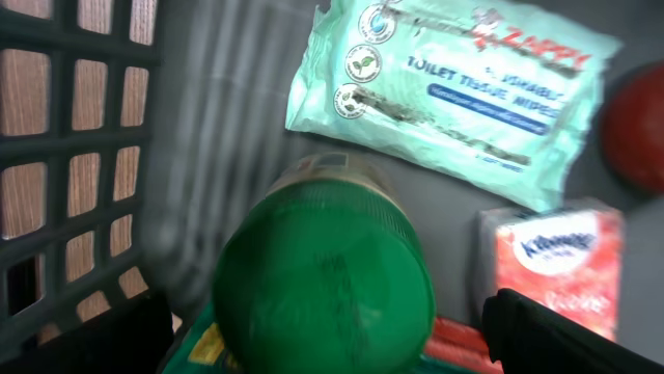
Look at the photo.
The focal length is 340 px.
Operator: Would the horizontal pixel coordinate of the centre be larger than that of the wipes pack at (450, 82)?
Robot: No
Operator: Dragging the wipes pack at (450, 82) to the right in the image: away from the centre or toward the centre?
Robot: Away from the centre
